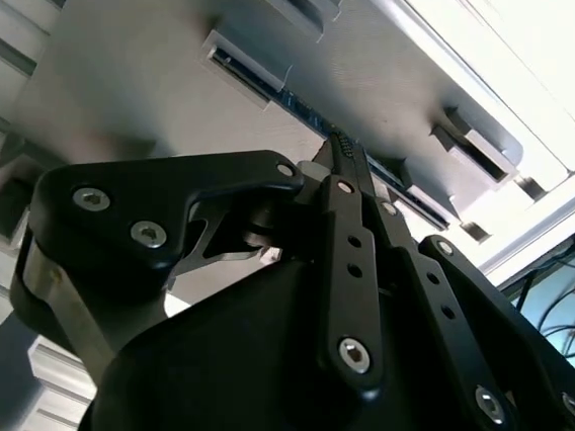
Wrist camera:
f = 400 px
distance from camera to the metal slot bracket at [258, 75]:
0.16 m
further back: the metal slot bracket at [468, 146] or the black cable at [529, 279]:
the black cable
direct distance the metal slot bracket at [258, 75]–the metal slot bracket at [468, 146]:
0.10 m
